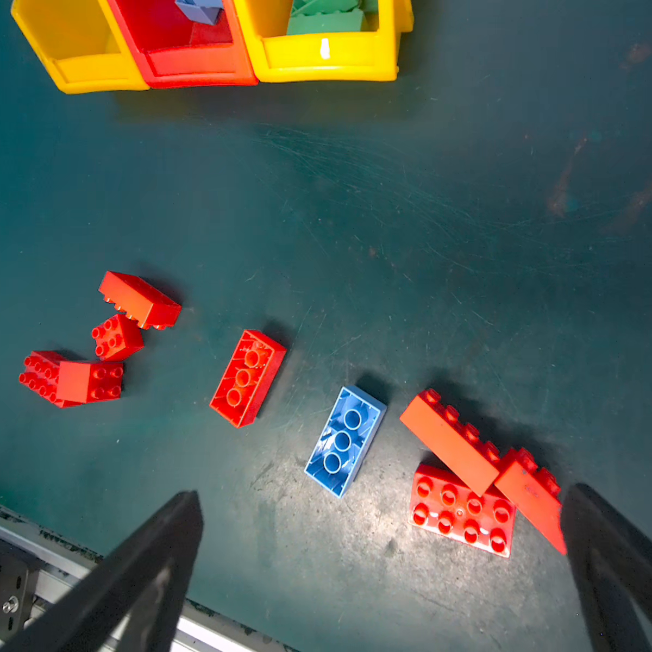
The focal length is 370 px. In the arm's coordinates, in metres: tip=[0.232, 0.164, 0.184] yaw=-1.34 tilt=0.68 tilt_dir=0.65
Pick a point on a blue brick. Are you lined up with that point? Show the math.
Blue brick: pixel (342, 446)
Where the gripper would land if lowered straight down: (432, 424)
Gap right in the picture ≈ -0.065 m
Gap up in the picture ≈ -0.020 m
Picture right, in the arm's axes = (cos(yaw), sin(yaw)) = (cos(-1.34), sin(-1.34)) = (0.229, -0.973)
Picture up, in the arm's axes = (-sin(yaw), cos(yaw)) = (0.973, 0.229)
Move = gap right × picture right + gap up × picture up = -0.065 × (0.229, -0.973) + (-0.020) × (0.973, 0.229) = (-0.034, 0.059) m
Goal = tip + move = (0.232, 0.164) + (-0.034, 0.059) = (0.198, 0.223) m
Distance to move = √((-0.034)² + 0.059²) = 0.068 m
Lined up (within 0.02 m)? 0.068 ≥ 0.02, so no
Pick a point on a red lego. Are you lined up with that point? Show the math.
Red lego: pixel (258, 354)
Where the gripper would land if lowered straight down: (432, 424)
Gap right in the picture ≈ -0.132 m
Gap up in the picture ≈ 0.041 m
Picture right, in the arm's axes = (cos(yaw), sin(yaw)) = (cos(-1.34), sin(-1.34)) = (0.229, -0.973)
Picture up, in the arm's axes = (-sin(yaw), cos(yaw)) = (0.973, 0.229)
Move = gap right × picture right + gap up × picture up = -0.132 × (0.229, -0.973) + 0.041 × (0.973, 0.229) = (0.010, 0.138) m
Goal = tip + move = (0.232, 0.164) + (0.010, 0.138) = (0.242, 0.302) m
Distance to move = √(0.010² + 0.138²) = 0.138 m
Lined up (within 0.02 m)? 0.138 ≥ 0.02, so no
